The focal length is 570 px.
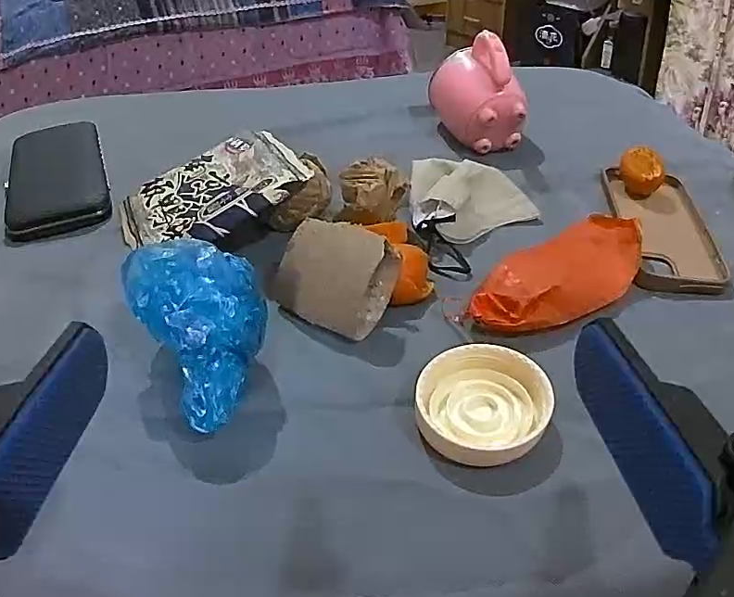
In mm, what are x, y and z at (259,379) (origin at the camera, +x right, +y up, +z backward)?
(-51, -40, -272)

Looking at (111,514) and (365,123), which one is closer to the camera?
(111,514)

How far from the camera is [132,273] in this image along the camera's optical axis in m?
0.242

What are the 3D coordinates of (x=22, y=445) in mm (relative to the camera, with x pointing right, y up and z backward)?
(-54, -27, -79)

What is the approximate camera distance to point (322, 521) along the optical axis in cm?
21.5

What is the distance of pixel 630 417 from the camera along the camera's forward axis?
0.094 meters

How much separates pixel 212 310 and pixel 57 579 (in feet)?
0.438

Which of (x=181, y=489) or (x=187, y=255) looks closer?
(x=181, y=489)

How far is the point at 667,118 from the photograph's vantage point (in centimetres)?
55.1

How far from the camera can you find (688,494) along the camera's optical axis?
0.072m

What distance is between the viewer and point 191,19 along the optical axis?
3.521 feet

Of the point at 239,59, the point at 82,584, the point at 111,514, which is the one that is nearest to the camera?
the point at 82,584

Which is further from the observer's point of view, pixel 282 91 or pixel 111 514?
pixel 282 91

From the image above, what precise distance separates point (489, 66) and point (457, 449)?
32.5 centimetres

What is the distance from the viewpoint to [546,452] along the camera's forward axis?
241 mm

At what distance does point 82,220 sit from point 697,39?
1337 millimetres

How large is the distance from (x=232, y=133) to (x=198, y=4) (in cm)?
82.4

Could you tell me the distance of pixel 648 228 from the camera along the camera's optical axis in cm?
37.8

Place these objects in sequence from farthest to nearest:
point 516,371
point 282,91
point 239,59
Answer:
point 239,59
point 282,91
point 516,371

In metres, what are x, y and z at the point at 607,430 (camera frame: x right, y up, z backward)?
(0.047, -0.028, -0.104)

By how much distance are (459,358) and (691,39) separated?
1266 mm

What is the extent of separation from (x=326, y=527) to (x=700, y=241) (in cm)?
32.2

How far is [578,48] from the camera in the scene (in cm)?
213.1
